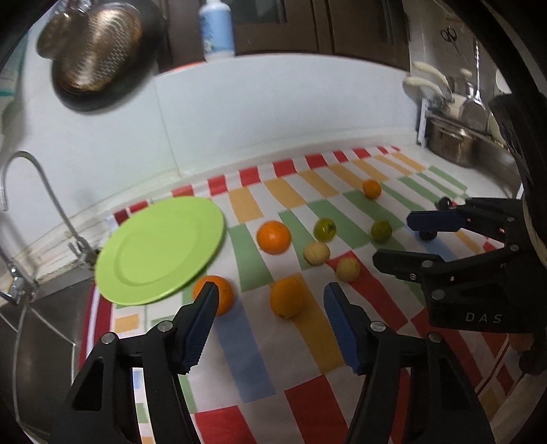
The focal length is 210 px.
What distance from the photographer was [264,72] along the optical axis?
1.007 ft

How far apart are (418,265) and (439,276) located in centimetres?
1.9

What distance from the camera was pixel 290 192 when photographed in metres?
0.355

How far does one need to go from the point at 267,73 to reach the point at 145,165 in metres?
0.288

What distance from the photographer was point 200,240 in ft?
0.886

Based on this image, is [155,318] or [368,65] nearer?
[155,318]

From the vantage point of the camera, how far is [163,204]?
1.123 ft

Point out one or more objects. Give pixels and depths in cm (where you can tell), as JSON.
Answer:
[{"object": "steel pot", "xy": [451, 143]}, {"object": "empty green plate", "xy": [160, 249], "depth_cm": 27.3}]

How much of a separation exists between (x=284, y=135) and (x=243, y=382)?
423 mm

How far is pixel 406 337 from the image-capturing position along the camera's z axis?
0.066m

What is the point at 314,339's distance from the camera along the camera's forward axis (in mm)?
166

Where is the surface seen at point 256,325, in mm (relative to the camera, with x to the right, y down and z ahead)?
(-14, 88, 183)

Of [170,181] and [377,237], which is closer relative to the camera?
[377,237]

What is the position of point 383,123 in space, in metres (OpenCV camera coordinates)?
(0.314, -0.304, 0.471)

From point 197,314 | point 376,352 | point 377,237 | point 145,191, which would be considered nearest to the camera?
point 376,352

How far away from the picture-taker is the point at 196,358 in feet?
0.235

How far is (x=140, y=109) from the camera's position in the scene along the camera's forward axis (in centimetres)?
26.6

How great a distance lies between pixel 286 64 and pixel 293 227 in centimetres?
31.7
